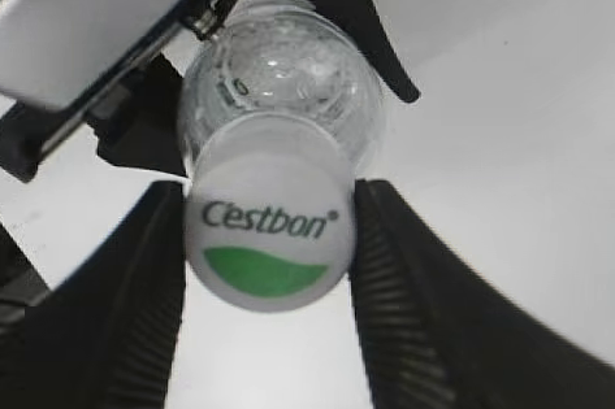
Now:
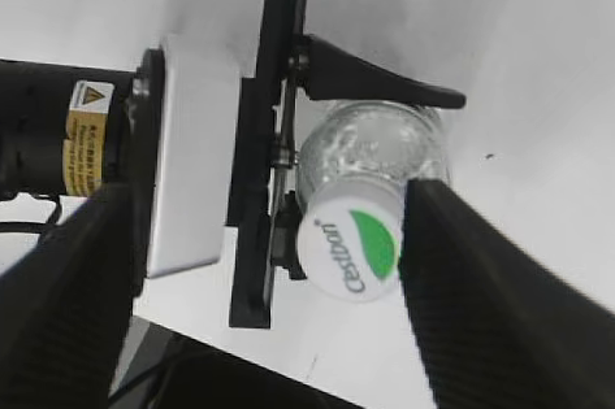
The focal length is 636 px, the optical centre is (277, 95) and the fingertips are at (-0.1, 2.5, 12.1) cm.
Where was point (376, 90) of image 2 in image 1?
[352, 18]
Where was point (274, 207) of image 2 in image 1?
[137, 60]
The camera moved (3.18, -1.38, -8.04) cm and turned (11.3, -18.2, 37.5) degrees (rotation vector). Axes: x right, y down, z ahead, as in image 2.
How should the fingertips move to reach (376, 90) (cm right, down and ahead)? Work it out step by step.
Same point in image 1: (352, 18)
Lens distortion: small
Corrected for the turn = (352, 18) rotated by (-11.3, 18.2, -37.5) degrees = (527, 36)
Parallax in x = 527 − 376 = 151 px
Pixels from centre = 527 − 277 = 250 px
Depth = (focal length × move right − pixels from centre × move ahead) ÷ parallax = (636 × 3.18 − 250 × (-8.04)) ÷ 151 = (2022.48 − (-2010)) ÷ 151 = 4032.48 ÷ 151 = 26.7 cm
Right of the camera = (x − centre x) × depth ÷ focal length = (376 − 277) × 26.7 ÷ 636 = 4.2 cm
Down from the camera = (y − centre y) × depth ÷ focal length = (90 − 95) × 26.7 ÷ 636 = -0.2 cm
From the fingertips = (right, down, depth) − fingertips = (4.2, -0.2, 26.7) − (-0.1, 2.5, 12.1) = (4.3, -2.7, 14.6) cm
If I closed now, would that point be between the fingertips? no
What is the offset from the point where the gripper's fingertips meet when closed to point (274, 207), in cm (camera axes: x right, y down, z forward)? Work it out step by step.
Same point in image 1: (137, 60)
Lens distortion: small
Corrected for the turn = (137, 60) rotated by (-11.3, 18.2, -37.5) degrees = (375, 206)
Parallax in x = 375 − 274 = 101 px
Pixels from centre = 375 − 277 = 98 px
Depth = (focal length × move right − pixels from centre × move ahead) ÷ parallax = (636 × 3.18 − 98 × (-8.04)) ÷ 101 = (2022.48 − (-787.92)) ÷ 101 = 2810.4 ÷ 101 = 27.8 cm
Right of the camera = (x − centre x) × depth ÷ focal length = (274 − 277) × 27.8 ÷ 636 = -0.1 cm
Down from the camera = (y − centre y) × depth ÷ focal length = (207 − 95) × 27.8 ÷ 636 = 4.9 cm
From the fingertips = (right, down, depth) − fingertips = (-0.1, 4.9, 27.8) − (-0.1, 2.5, 12.1) = (0.0, 2.4, 15.7) cm
If I closed now, would that point be between the fingertips? no
